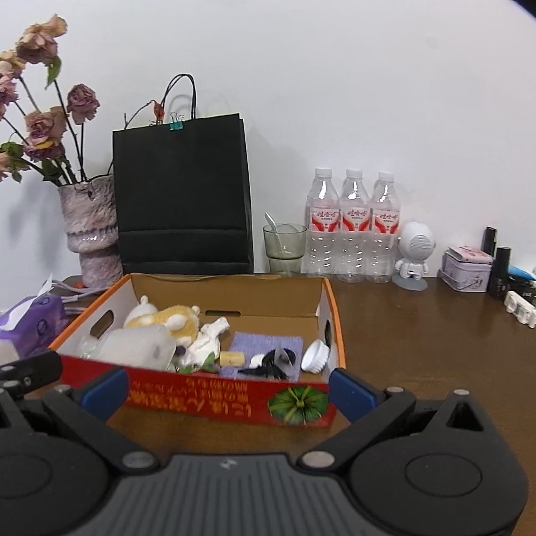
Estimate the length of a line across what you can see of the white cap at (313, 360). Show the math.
Real size ≈ 4.0 cm
Edge pixels: (307, 372), (324, 343)
Size in pixels = √((324 − 307)² + (372 − 343)²) = 34 px
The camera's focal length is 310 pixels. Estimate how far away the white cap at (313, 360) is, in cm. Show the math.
Depth = focal length × real size ÷ size in pixels = 310 × 4.0 ÷ 34 = 36.5 cm
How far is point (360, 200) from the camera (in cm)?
52.7
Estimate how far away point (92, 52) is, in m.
0.489
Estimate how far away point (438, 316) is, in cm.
45.0
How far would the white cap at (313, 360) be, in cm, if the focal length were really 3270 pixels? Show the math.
Depth = focal length × real size ÷ size in pixels = 3270 × 4.0 ÷ 34 = 384.7 cm
